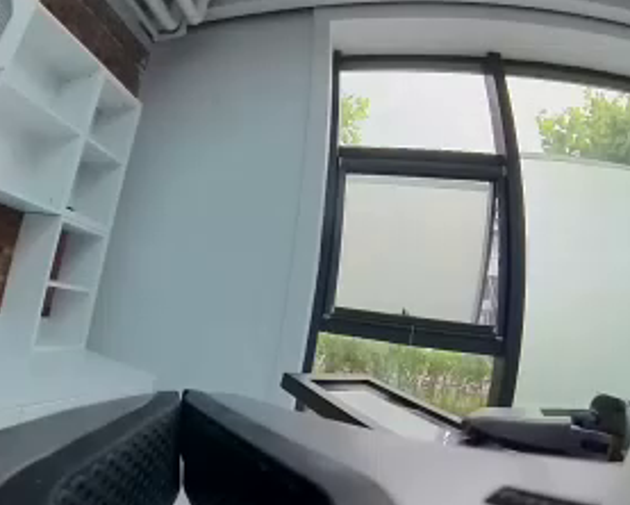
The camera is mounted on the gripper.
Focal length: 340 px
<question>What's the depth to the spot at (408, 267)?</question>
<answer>1.95 m</answer>
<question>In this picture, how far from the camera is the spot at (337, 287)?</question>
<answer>1.94 m</answer>
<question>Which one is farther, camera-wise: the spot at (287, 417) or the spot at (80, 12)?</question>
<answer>the spot at (80, 12)</answer>
